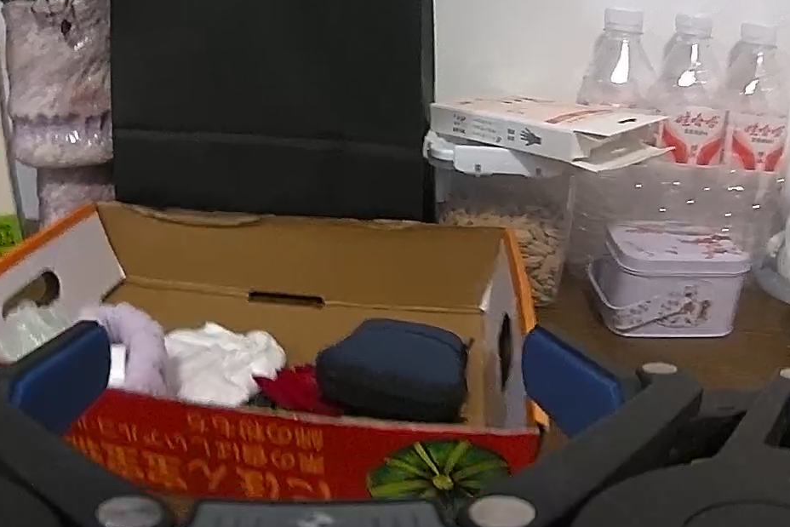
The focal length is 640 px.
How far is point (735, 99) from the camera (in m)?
0.428
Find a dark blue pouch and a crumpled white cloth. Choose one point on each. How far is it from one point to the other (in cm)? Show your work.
Dark blue pouch: at (392, 369), depth ≈ 27.6 cm
Crumpled white cloth: at (220, 360), depth ≈ 35.5 cm
Gap in the image plane ≈ 9.3 cm
Depth gap = 35.5 − 27.6 = 7.9 cm
Total distance = √(gap in the image plane² + depth gap²) = √(9.3² + 7.9²) = 12.2 cm
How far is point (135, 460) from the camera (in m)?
0.265
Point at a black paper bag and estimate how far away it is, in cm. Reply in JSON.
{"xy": [275, 40], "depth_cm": 44.1}
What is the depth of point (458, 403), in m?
0.264
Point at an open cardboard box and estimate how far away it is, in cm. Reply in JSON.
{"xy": [307, 245], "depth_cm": 45.9}
